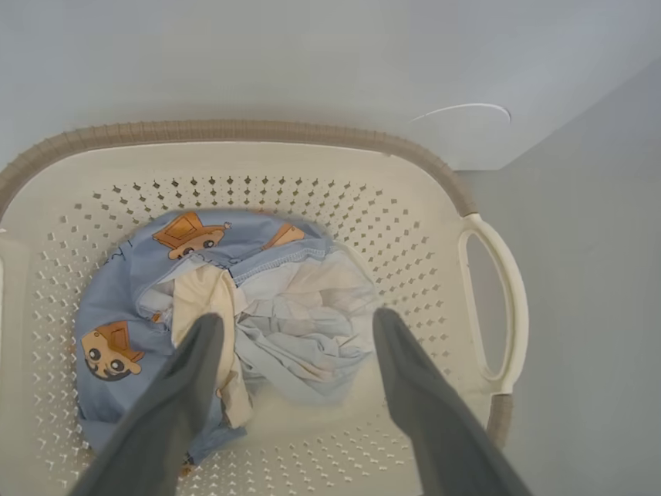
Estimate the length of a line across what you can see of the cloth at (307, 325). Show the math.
True size ≈ 12.0 cm
Opposite edges: (307, 258), (307, 403)
Size in the image = 403 - 258 = 145 px
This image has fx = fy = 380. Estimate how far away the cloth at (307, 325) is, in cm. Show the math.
Depth = focal length · true size / size in the image = 380 · 12.0 / 145 = 31.4 cm
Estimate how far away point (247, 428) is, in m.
0.30
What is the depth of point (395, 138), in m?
0.25
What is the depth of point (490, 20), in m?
0.20
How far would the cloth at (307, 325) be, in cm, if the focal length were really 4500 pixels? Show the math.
Depth = focal length · true size / size in the image = 4500 · 12.0 / 145 = 372.4 cm
